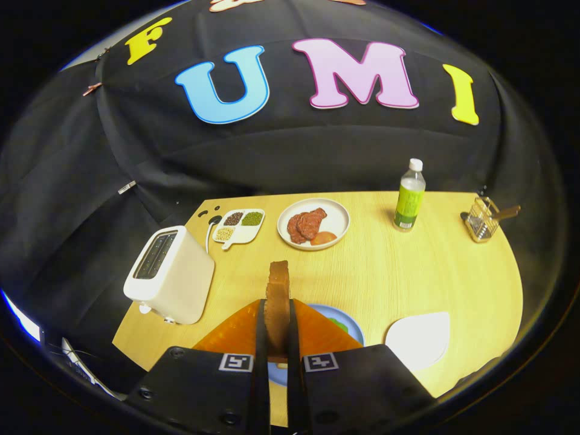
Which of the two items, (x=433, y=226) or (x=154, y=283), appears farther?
(x=433, y=226)

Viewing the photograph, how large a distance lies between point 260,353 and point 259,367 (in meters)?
0.013

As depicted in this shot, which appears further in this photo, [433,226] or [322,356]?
[433,226]

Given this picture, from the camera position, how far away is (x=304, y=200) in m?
0.616

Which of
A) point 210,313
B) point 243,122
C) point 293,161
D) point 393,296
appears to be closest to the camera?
point 393,296

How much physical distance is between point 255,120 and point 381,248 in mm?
571

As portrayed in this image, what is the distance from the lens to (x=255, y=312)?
0.388 feet

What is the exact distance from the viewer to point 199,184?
0.819m

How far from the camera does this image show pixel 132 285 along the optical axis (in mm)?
276

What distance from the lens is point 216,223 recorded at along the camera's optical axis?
2.192 feet

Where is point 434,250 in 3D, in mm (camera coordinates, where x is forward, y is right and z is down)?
(386, 357, 87)

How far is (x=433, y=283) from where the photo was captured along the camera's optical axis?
1.054ft

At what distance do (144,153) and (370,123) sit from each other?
96.1cm

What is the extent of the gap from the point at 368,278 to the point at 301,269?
155 millimetres

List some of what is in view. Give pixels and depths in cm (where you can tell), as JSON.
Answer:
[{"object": "blue plate", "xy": [350, 327], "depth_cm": 30.1}, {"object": "bread slice", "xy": [277, 301]}, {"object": "counter", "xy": [402, 271], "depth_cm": 37.3}]

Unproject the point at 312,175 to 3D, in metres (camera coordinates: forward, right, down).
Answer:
(0.692, 0.082, -0.172)

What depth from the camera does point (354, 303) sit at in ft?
1.128

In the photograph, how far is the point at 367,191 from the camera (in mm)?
694
